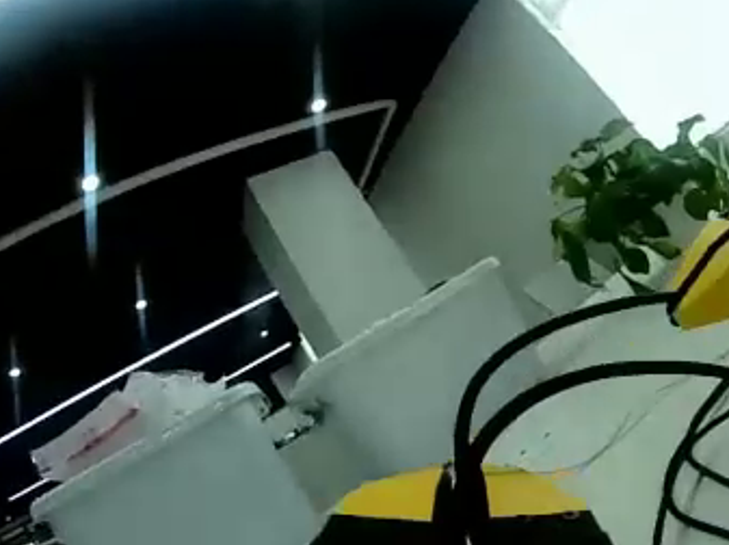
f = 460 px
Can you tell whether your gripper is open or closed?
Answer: No, I can't tell from this view whether my gripper is open or closed.
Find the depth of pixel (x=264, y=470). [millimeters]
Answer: 614 millimeters
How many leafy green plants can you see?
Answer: One plant
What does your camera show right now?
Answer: My tilted view shows pale bins, one with crumpled plastic on top, along with a green plant, black cables, yellow and black parts, and a dark ceiling with lights.
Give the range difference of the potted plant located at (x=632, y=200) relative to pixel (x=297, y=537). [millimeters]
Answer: 115 millimeters
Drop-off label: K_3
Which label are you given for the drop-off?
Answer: The drop-off label is K_3.
